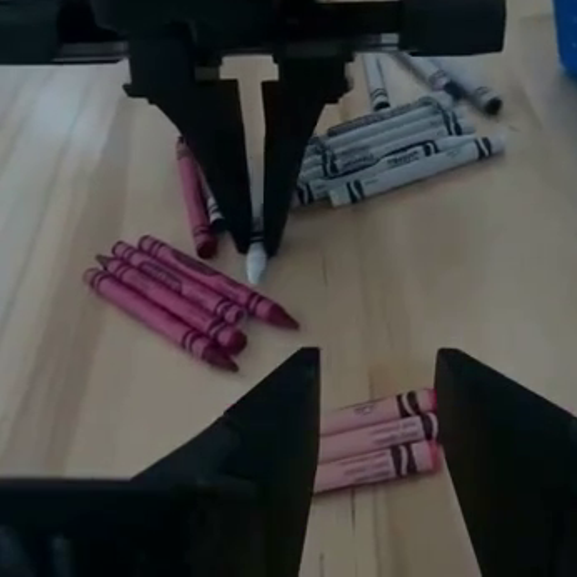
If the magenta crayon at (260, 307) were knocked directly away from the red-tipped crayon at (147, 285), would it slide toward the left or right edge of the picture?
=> right
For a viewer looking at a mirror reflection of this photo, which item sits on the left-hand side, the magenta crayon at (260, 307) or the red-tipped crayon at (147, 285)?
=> the magenta crayon
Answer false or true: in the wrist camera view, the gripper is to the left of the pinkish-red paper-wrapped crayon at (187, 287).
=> false
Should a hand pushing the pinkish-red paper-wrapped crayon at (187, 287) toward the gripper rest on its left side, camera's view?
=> yes
